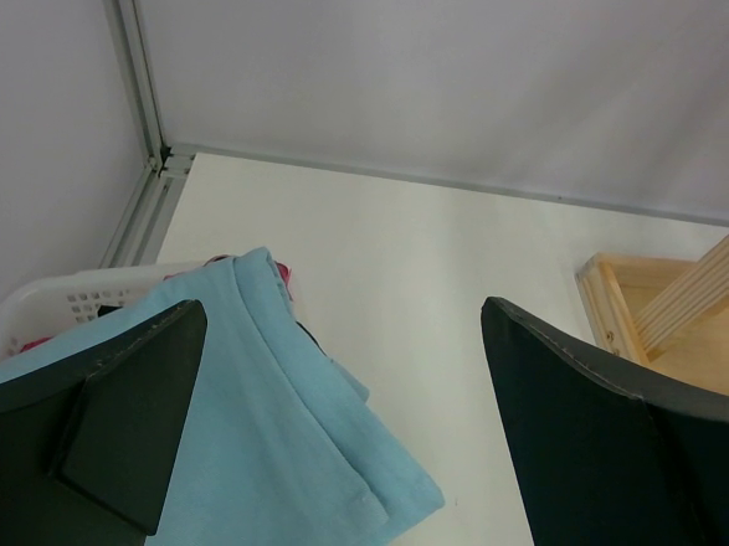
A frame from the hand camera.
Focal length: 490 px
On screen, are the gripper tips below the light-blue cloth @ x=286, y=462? No.
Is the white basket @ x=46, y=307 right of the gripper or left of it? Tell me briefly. Left.
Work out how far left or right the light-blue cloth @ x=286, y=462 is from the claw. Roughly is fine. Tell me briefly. Around 0.03 metres left.
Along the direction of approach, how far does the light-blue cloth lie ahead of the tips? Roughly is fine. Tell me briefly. 0.01 metres from the fingertips.
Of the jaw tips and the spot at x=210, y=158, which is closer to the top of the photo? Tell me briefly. The spot at x=210, y=158 is nearer the top of the photo than the jaw tips.
